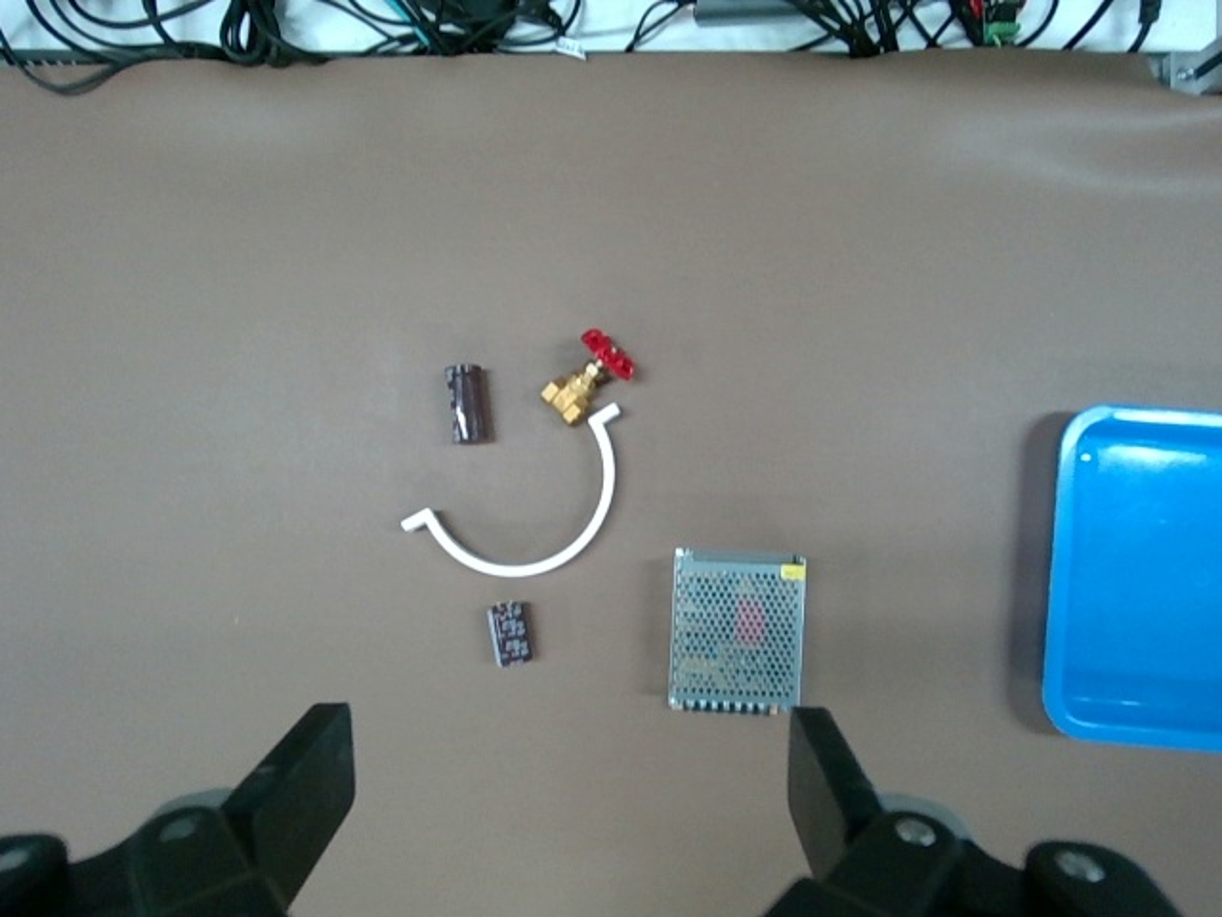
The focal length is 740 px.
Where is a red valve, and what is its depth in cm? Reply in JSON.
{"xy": [608, 354], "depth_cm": 58.4}
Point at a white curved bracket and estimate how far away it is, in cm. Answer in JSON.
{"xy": [422, 520], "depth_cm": 59.3}
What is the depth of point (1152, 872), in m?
0.597
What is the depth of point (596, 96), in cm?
62.4
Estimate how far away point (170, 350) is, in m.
0.625
